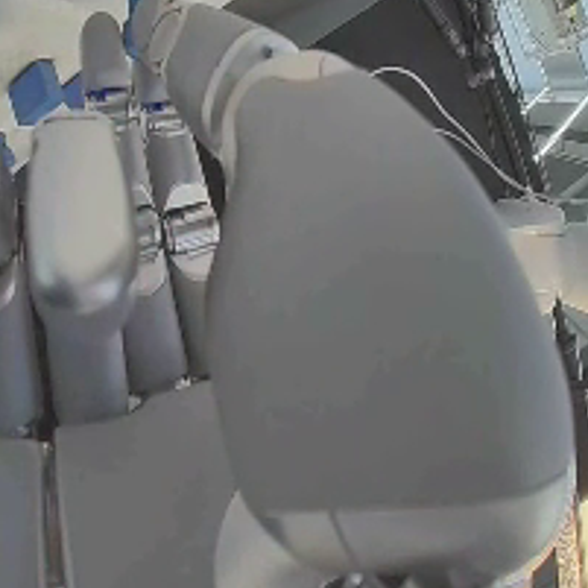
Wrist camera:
The spot at column 399, row 71: how much farther than the spot at column 16, row 36?
(1) 518 mm
(2) 1074 mm
1
The spot at column 451, row 39: how much farther than the spot at column 1, row 71?
(1) 329 mm
(2) 504 mm
2
what depth is the spot at column 419, row 21 at
(1) 625 mm
(2) 926 mm
1
